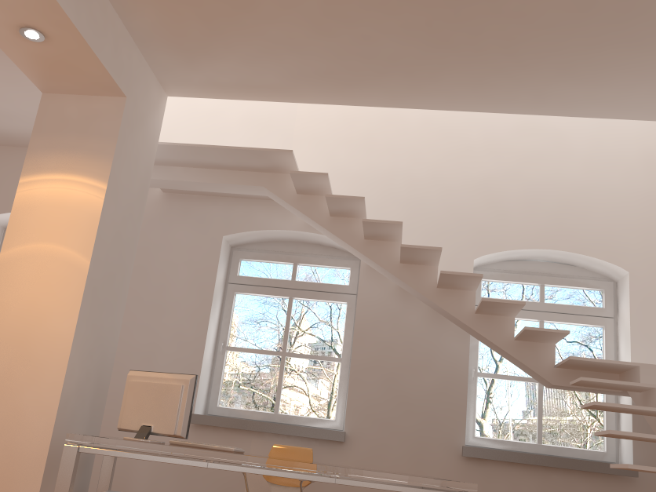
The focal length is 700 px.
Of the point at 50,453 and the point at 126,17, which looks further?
the point at 126,17

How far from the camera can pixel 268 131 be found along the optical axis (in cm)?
675

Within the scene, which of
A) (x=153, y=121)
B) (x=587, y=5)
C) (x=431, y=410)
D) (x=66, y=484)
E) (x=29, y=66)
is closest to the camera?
(x=66, y=484)

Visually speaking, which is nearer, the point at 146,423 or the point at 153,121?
the point at 146,423

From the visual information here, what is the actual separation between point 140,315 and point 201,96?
6.93ft

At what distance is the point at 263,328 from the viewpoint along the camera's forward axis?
832cm

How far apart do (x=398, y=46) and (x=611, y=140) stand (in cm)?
285

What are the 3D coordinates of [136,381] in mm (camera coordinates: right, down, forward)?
(-1193, 843, 4310)

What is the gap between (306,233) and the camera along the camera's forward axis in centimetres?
644

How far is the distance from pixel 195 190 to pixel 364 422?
2.47 meters

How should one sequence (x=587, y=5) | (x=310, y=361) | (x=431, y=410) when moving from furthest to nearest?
(x=310, y=361), (x=431, y=410), (x=587, y=5)

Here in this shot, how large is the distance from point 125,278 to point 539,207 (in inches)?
143

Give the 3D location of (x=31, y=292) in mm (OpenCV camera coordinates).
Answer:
(-1897, 297, 4412)

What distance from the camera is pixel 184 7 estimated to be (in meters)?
4.38

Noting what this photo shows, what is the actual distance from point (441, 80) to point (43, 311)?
10.1 feet

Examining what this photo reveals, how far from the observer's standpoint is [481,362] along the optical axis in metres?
7.99

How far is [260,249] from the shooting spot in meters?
6.76

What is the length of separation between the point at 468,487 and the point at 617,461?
2735 mm

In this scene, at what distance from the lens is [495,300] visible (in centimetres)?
494

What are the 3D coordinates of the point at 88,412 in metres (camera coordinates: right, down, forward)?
(-1.59, 1.10, 4.60)

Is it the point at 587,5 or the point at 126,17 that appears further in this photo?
the point at 126,17

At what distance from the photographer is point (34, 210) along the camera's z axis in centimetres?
458

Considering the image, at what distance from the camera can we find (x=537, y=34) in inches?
168
